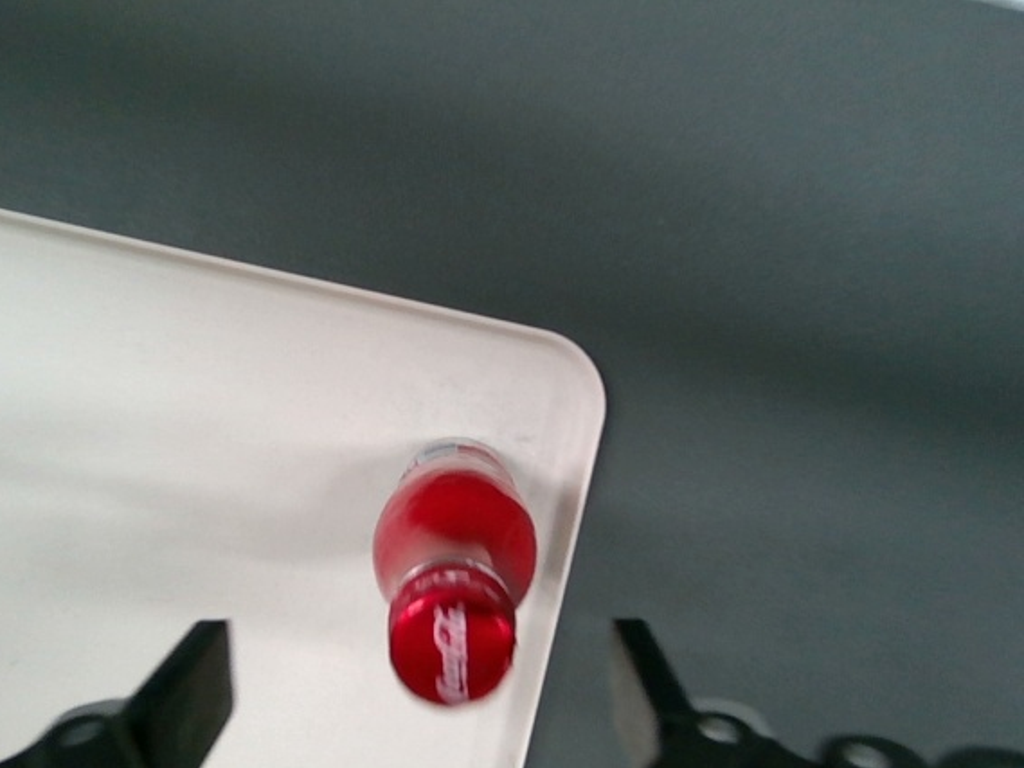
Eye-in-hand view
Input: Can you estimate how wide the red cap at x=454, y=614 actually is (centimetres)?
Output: 2.6 centimetres
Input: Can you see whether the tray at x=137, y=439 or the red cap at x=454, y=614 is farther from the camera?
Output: The tray
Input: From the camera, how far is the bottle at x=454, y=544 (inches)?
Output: 6.8 inches
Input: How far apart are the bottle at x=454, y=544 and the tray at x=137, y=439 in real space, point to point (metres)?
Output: 0.206 metres
